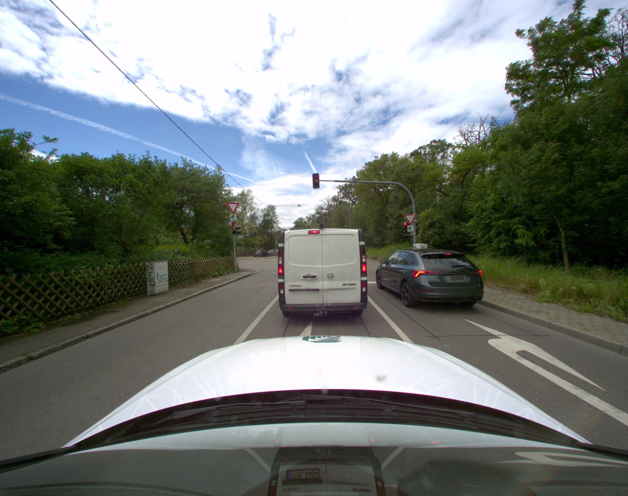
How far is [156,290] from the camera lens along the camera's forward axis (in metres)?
7.85

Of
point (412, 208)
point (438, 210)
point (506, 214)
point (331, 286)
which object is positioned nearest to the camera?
point (331, 286)

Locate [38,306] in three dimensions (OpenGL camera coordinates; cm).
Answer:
(-590, -125, -495)

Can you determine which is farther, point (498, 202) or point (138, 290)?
point (498, 202)

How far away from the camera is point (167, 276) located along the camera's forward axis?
27.3ft

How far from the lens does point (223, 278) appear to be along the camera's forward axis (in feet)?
39.4

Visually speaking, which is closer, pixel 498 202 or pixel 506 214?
pixel 498 202

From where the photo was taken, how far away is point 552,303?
5.49 metres

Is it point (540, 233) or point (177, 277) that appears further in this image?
point (540, 233)

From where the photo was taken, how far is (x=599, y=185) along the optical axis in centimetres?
833

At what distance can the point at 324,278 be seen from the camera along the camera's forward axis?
4755 millimetres

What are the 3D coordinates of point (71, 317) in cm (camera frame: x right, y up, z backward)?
(-573, -163, -545)

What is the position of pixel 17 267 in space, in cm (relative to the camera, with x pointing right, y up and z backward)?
(-663, -46, -518)

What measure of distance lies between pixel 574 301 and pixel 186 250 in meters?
14.4

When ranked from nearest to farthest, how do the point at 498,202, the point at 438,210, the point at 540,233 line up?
the point at 540,233
the point at 498,202
the point at 438,210

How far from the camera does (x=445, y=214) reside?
2026 centimetres

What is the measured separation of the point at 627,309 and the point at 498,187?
29.9 ft

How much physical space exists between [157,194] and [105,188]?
86.8 inches

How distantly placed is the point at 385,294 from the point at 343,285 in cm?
330

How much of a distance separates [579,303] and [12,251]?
12913 mm

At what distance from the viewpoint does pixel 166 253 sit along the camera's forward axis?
1047 centimetres

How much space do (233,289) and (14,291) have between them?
556 centimetres

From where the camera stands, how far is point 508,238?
1226 centimetres
